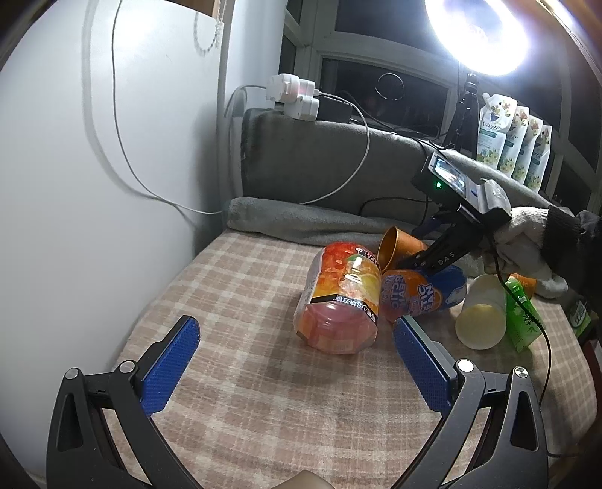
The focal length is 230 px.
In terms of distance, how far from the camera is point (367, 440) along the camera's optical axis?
14.3cm

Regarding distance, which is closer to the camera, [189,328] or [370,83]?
[189,328]

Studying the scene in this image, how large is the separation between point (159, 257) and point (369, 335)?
0.301 m

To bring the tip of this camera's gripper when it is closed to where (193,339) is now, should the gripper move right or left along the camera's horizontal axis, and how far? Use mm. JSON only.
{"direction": "left", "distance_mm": 49}

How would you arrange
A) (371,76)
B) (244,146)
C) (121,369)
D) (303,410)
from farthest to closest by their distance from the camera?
(371,76) → (244,146) → (303,410) → (121,369)

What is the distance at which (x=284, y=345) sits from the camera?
223 millimetres

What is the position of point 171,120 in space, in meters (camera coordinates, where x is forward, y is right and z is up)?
(0.252, -0.175, 0.182)

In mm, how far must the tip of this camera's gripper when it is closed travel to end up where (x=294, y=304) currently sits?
146

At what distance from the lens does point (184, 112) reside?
271 mm

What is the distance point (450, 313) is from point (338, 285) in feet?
0.707

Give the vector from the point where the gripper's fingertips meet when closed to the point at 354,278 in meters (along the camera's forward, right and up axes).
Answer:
(0.072, 0.052, 0.009)

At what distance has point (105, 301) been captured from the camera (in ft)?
0.669

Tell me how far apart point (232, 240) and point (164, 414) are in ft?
0.919

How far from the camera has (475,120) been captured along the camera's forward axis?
30.5cm

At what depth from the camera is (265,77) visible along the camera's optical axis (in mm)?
460

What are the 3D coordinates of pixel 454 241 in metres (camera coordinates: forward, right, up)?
(0.218, 0.177, 0.010)

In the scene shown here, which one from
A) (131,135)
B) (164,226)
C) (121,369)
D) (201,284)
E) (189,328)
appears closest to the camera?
(121,369)

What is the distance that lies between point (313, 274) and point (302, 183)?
0.696 ft

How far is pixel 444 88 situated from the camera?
28.90 inches

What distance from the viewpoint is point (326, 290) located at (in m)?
0.192

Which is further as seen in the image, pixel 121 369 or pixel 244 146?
pixel 244 146

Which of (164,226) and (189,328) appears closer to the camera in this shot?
(189,328)

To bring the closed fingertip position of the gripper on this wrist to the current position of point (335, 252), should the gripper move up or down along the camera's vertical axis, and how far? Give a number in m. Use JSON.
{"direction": "up", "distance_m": 0.032}

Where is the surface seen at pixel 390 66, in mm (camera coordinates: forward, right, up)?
(742, 427, 840)

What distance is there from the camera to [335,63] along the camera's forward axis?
816mm

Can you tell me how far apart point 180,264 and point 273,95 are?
329 millimetres

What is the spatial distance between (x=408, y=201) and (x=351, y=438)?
352 millimetres
